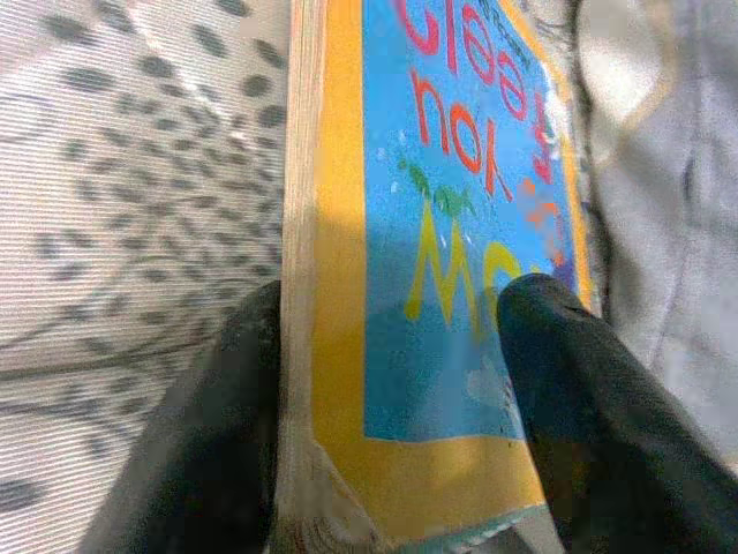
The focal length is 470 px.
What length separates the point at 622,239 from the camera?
211 mm

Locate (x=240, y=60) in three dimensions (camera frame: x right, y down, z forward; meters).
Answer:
(-0.028, -0.046, 0.098)

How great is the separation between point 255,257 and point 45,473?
48 mm

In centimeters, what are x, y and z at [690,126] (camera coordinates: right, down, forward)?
(13.6, -6.5, 19.8)

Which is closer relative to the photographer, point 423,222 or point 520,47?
point 423,222

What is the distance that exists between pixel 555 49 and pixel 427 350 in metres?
0.182

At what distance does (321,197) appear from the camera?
0.088m

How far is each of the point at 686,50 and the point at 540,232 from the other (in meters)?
0.114

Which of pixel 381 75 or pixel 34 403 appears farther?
pixel 381 75

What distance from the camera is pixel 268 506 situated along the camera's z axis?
0.219 ft

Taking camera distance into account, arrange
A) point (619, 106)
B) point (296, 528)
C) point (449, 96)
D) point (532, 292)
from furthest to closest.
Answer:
1. point (619, 106)
2. point (449, 96)
3. point (532, 292)
4. point (296, 528)

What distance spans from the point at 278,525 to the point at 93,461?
1.33 inches

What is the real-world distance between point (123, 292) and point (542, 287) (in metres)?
0.077

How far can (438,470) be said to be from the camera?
3.64 inches

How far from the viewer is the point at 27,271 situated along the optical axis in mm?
74

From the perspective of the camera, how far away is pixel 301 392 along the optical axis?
0.075 metres

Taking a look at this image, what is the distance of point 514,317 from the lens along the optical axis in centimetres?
8.8

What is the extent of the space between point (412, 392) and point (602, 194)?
0.549ft

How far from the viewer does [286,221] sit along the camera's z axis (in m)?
0.091

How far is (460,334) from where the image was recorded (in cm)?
11.0

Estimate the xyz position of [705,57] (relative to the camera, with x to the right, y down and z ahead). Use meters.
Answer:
(0.141, -0.094, 0.196)

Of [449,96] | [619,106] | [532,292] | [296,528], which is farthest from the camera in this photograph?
[619,106]

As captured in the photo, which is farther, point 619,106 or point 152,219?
point 619,106
